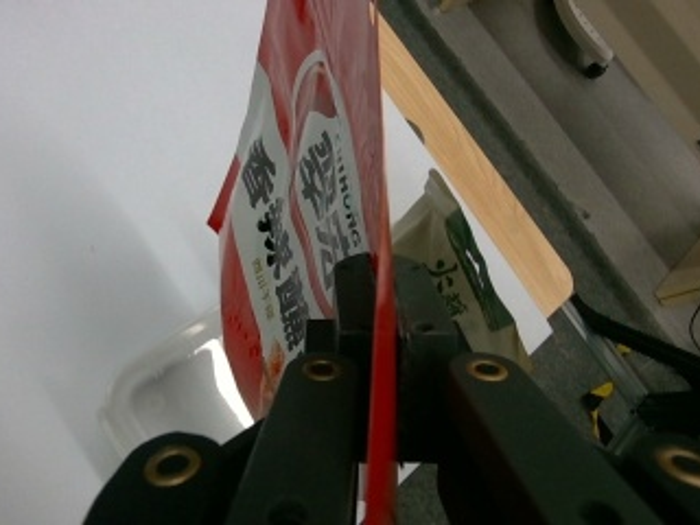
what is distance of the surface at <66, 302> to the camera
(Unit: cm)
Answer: Roughly 32.3 cm from the viewpoint.
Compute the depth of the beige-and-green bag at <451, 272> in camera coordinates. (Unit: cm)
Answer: Maybe 31.9 cm.
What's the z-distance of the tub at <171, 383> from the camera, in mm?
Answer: I'd estimate 333 mm.
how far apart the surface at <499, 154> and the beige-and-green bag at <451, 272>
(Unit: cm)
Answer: Approximately 121.9 cm.
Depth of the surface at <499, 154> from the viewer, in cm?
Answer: Close to 143.0 cm.
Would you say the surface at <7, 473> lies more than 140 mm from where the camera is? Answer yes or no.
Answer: yes
